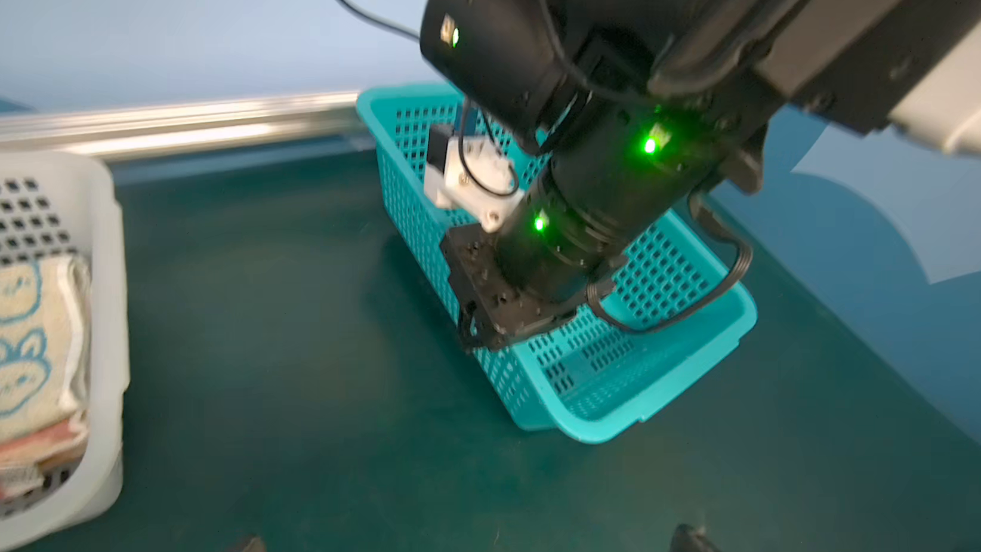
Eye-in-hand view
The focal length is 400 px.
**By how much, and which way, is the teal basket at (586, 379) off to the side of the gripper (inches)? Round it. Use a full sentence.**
The horizontal offset in the image from the tool tip to the teal basket at (586, 379) is 5 inches to the right.

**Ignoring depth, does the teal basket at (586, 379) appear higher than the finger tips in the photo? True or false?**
True.

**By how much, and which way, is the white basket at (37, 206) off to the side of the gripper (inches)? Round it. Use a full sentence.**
The horizontal offset in the image from the tool tip to the white basket at (37, 206) is 13 inches to the left.

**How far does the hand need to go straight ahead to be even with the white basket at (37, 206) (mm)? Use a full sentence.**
Counting only the direction the gripper points, the white basket at (37, 206) is ahead of the jaw tips by 238 millimeters.

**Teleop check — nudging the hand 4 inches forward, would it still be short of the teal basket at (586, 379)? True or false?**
True.

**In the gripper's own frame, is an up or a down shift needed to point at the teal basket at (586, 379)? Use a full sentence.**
In the gripper frame, pointing straight at the teal basket at (586, 379) requires the gripper to move down.

